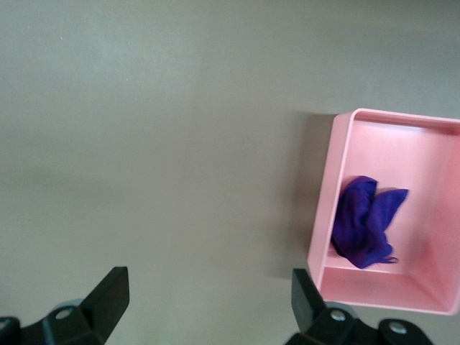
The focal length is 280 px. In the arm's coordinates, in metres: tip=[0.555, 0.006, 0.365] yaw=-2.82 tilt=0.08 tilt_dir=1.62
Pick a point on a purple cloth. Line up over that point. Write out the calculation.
Purple cloth: at (364, 215)
Where the gripper would land: (228, 168)
Error right in the picture ≈ 0.244 m
Error up in the picture ≈ -0.081 m
Picture right, in the arm's axes = (cos(yaw), sin(yaw)) = (cos(-2.82), sin(-2.82)) = (-0.949, -0.316)
Picture up, in the arm's axes = (-sin(yaw), cos(yaw)) = (0.316, -0.949)
Move = error right * picture right + error up * picture up = 0.244 * (-0.949, -0.316) + (-0.081) * (0.316, -0.949) = (-0.257, 0.000) m
New position = tip + move = (0.555, 0.006) + (-0.257, 0.000) = (0.298, 0.006) m
Length of the move = sqrt((-0.257)^2 + 0.000^2) = 0.257 m
Lined up before the move (within 0.02 m)? 0.257 >= 0.02, so no
